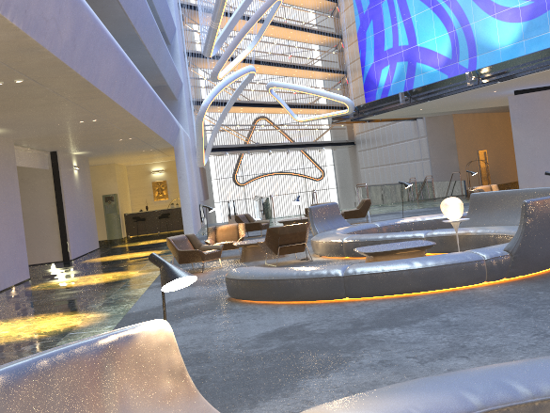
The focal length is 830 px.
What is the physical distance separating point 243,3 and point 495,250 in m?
19.2

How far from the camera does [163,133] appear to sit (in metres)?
25.8

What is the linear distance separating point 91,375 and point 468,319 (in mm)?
5556

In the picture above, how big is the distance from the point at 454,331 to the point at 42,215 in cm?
1995

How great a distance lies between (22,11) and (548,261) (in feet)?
23.3

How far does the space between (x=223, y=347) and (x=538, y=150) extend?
2698 cm

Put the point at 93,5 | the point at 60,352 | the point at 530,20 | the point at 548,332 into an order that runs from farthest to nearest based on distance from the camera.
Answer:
the point at 530,20
the point at 93,5
the point at 548,332
the point at 60,352

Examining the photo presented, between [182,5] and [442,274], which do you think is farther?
[182,5]

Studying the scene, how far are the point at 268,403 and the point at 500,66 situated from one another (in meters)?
24.3

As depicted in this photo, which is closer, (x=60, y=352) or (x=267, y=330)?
(x=60, y=352)

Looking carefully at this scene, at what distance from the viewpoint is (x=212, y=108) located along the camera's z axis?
4667 centimetres

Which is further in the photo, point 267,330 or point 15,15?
point 267,330

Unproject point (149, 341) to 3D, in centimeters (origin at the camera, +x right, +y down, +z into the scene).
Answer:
(-57, 62, 382)

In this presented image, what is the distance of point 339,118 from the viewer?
133 ft

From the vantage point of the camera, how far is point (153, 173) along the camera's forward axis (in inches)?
1675

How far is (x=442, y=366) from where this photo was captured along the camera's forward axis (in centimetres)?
655

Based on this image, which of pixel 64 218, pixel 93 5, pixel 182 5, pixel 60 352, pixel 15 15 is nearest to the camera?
pixel 60 352

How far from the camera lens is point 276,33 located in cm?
5451

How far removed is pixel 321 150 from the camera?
6008 centimetres

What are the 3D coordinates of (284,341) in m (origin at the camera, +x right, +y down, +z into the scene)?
(0.09, 1.34, 8.29)

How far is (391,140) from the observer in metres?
52.0

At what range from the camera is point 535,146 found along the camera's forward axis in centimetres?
3292

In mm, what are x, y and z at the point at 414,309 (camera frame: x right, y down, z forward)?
(1539, 1133, 9345)
